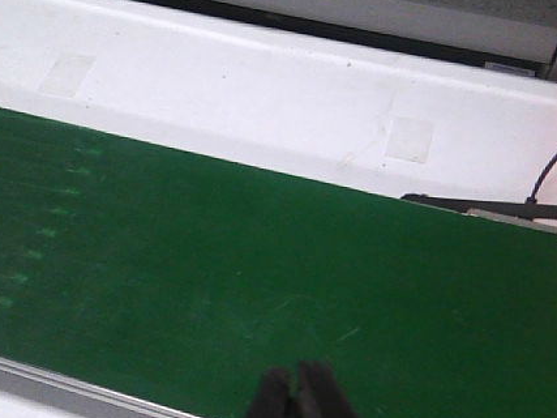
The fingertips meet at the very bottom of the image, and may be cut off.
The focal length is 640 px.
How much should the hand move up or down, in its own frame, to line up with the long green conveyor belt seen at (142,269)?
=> 2.4 in down
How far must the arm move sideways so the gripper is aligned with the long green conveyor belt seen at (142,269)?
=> 3.2 in to the left
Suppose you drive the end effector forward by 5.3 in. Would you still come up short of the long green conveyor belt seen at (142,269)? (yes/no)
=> yes
